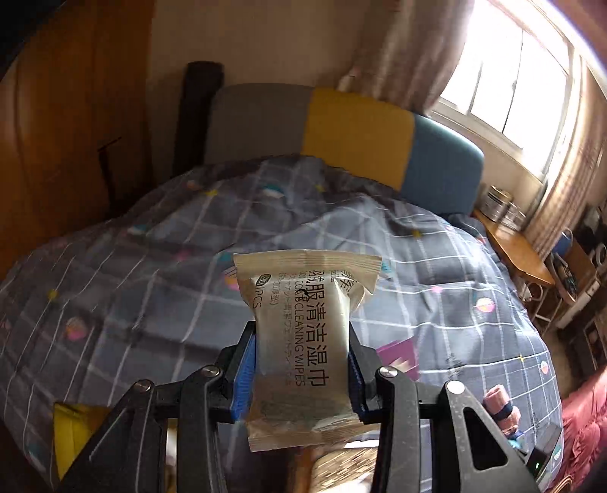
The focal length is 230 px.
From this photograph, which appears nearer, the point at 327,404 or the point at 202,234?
the point at 327,404

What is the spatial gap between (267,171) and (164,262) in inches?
16.09

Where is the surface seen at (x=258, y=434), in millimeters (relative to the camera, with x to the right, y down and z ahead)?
(-19, 84, 92)

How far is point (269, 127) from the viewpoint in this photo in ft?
2.384

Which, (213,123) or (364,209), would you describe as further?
(213,123)

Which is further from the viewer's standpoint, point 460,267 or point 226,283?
point 460,267

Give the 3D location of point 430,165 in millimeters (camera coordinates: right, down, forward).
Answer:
(502, -376, 726)

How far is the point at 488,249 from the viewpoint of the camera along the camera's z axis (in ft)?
2.578

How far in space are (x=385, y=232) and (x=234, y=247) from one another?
1.442ft

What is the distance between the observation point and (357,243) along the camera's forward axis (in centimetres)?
55.1

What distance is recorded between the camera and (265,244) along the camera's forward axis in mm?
462

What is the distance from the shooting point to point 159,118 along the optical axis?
2.979 ft

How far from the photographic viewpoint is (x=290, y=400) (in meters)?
0.092

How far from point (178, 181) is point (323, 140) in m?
0.519

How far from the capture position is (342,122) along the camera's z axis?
69.8 cm

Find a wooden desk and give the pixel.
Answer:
[520, 247]

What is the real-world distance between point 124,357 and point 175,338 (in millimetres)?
105

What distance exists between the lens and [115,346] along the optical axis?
0.297 meters
